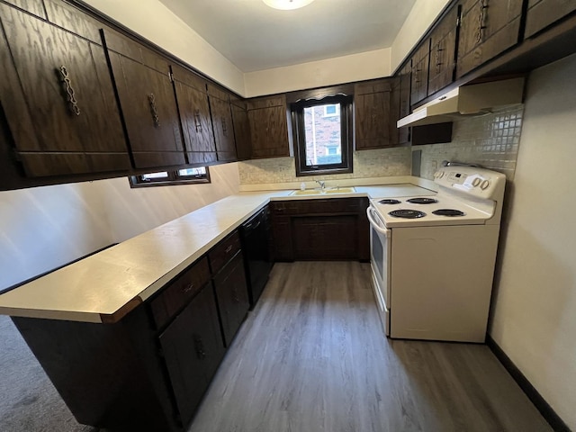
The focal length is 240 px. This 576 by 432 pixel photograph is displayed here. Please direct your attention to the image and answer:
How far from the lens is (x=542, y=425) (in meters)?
1.17

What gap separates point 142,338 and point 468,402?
170cm

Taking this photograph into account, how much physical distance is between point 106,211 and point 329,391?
4.43 metres

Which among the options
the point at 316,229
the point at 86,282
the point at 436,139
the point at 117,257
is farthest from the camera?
the point at 316,229

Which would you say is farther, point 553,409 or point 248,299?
point 248,299

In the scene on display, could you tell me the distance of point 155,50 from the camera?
5.38 ft

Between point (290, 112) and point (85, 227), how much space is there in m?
3.66

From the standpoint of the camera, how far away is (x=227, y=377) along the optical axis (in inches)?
61.4

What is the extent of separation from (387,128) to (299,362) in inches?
101

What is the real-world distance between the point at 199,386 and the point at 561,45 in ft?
7.56

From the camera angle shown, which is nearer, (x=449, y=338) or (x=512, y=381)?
(x=512, y=381)

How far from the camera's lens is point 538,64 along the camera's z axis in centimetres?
113

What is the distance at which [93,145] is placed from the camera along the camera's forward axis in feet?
3.83

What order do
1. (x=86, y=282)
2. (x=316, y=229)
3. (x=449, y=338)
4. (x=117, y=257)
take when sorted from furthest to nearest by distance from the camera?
(x=316, y=229) → (x=449, y=338) → (x=117, y=257) → (x=86, y=282)

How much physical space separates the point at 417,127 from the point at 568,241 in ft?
4.91

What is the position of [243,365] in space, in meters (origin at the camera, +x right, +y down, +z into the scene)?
(-0.31, 1.04, 1.64)

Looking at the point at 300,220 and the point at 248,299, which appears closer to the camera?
the point at 248,299

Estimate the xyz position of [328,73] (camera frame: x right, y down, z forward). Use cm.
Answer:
(48, -171, 282)

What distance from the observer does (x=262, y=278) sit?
252cm

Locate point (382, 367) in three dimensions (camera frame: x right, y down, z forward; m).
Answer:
(0.62, 0.99, 1.54)

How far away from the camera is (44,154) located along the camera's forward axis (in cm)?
97

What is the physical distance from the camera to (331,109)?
3.18 m

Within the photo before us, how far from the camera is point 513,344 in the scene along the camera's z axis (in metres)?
1.43
